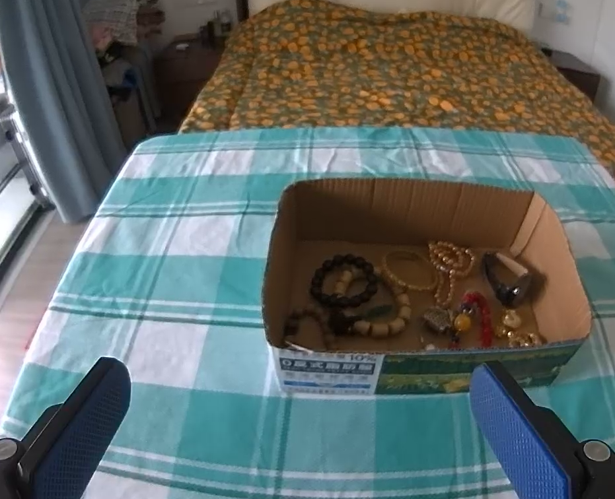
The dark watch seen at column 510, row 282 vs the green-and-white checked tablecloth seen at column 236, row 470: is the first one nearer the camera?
no
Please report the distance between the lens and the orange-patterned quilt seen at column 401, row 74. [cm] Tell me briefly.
I'd say 160.9 centimeters.
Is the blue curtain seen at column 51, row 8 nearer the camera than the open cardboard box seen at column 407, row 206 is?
no
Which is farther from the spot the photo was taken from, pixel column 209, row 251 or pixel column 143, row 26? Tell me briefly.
Pixel column 143, row 26, it's more distant.
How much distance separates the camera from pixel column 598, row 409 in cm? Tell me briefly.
About 31.0 centimeters from the camera.
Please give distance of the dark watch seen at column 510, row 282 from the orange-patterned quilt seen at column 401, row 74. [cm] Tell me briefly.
Close to 145.2 centimeters.
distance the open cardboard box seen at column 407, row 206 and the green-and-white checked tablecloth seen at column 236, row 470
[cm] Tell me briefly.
The distance is about 31.7 centimeters.
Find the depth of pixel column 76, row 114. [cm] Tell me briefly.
Roughly 146.3 centimeters.
